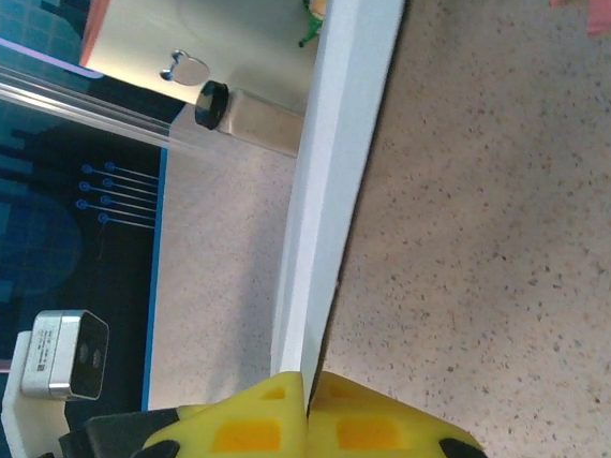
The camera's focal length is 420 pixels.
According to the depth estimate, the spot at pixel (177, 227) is 69.7 cm from the camera.
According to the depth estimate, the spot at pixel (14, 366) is 20.2 cm from the camera.
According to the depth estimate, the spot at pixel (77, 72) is 74.5 cm from the camera.
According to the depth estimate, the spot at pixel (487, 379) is 23.0 cm from the camera.
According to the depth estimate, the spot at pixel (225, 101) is 37.0 cm from the camera.
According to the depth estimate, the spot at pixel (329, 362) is 33.4 cm from the camera.
